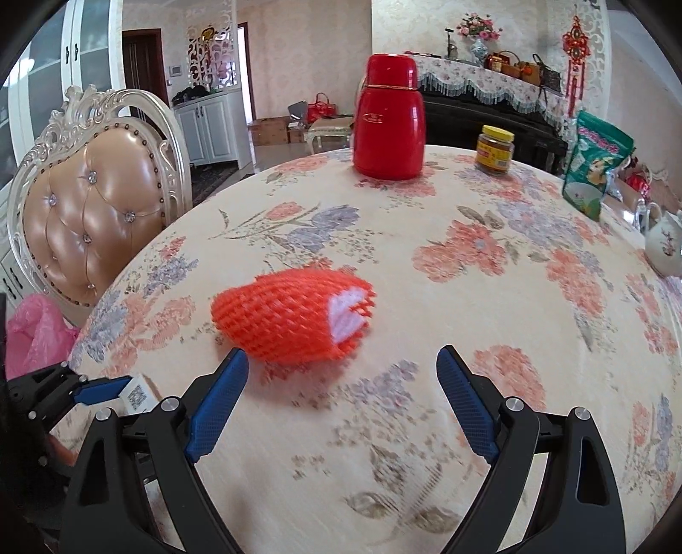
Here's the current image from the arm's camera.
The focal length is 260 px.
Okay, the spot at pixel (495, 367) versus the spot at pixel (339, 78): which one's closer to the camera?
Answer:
spot at pixel (495, 367)
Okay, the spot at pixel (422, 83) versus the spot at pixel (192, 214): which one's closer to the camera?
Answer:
spot at pixel (192, 214)
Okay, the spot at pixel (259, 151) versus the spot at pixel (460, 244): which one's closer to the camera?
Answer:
spot at pixel (460, 244)
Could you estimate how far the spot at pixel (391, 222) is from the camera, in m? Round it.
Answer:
0.34
